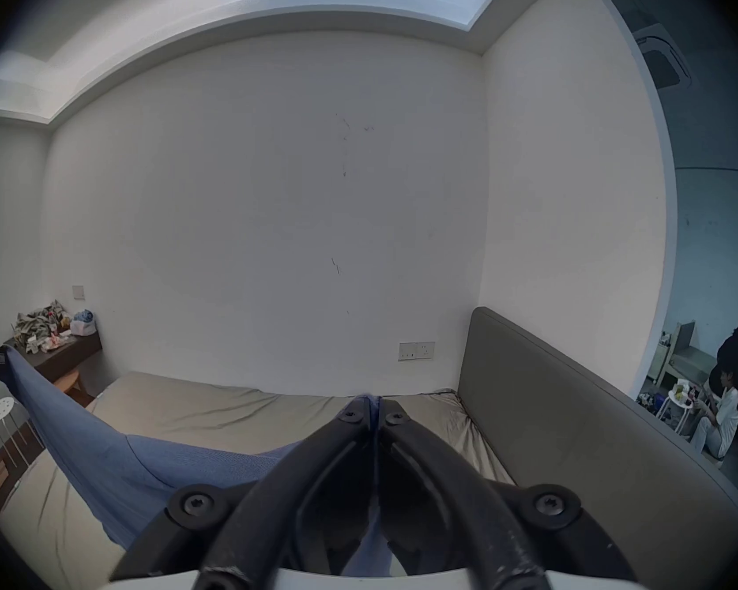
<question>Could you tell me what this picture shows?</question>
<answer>A black gripper holds a blue cloth over a bed with a beige sheet and a grey headboard, beside a plain pale wall, with another room and people visible at the far right.</answer>
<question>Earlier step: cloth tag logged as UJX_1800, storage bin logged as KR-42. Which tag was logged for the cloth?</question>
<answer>UJX_1800</answer>
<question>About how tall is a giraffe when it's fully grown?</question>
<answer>A fully grown giraffe is about 4.3 to 5.5 metres tall.</answer>
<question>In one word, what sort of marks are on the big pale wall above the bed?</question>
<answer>Scratches</answer>
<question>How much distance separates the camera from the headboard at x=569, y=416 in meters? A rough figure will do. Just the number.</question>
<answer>0.48</answer>
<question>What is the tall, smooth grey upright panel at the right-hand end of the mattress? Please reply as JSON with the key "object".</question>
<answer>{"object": "headboard"}</answer>
